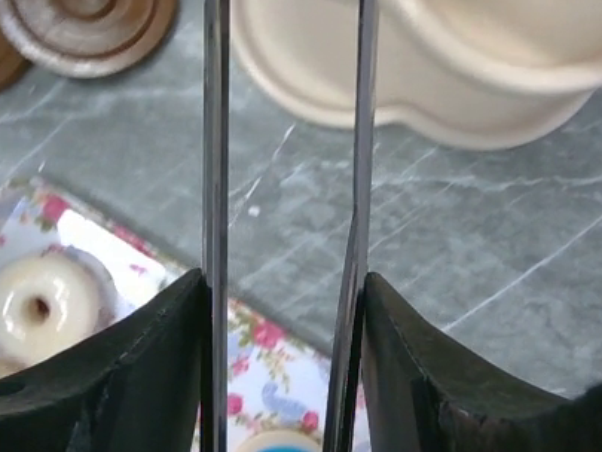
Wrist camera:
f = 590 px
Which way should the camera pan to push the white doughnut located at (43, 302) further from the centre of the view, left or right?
right
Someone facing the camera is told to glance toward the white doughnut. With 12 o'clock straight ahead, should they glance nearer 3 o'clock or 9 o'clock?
3 o'clock
